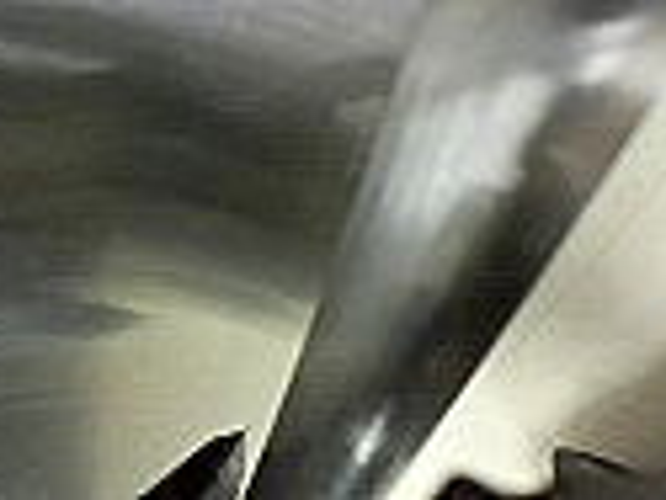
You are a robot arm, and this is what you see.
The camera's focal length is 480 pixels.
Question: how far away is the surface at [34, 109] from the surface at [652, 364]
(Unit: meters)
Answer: 0.84 m.

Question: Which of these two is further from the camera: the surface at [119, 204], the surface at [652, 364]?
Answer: The surface at [652, 364].

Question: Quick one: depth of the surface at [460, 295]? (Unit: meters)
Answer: 0.12 m.

